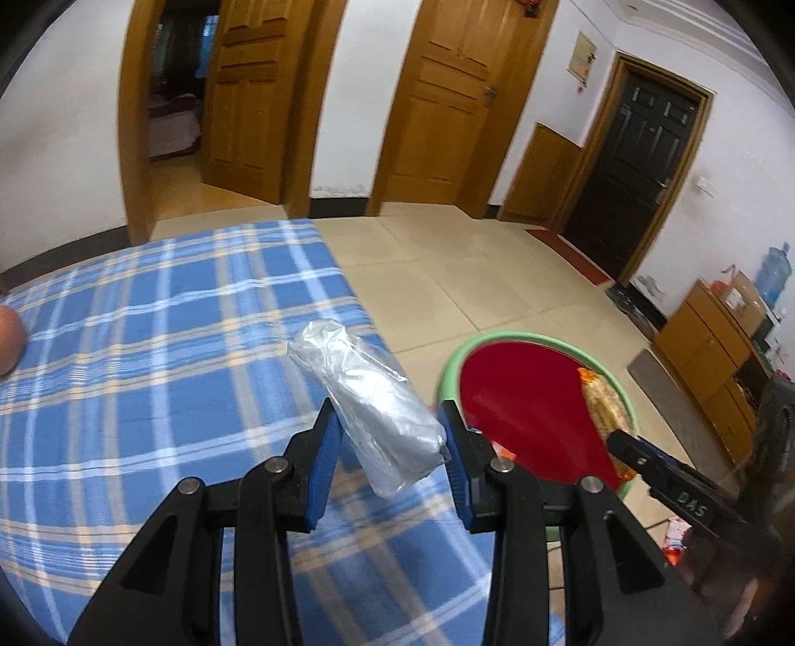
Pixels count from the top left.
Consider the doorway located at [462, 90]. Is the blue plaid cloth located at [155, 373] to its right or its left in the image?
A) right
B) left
B) left
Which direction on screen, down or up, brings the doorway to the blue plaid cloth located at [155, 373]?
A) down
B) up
A) down
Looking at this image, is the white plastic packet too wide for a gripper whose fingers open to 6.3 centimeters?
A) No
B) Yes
A) No
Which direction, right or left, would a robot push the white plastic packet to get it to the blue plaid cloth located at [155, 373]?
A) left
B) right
A) left
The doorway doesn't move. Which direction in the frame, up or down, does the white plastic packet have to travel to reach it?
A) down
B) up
B) up
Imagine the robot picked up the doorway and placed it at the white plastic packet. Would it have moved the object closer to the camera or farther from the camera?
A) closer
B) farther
A) closer
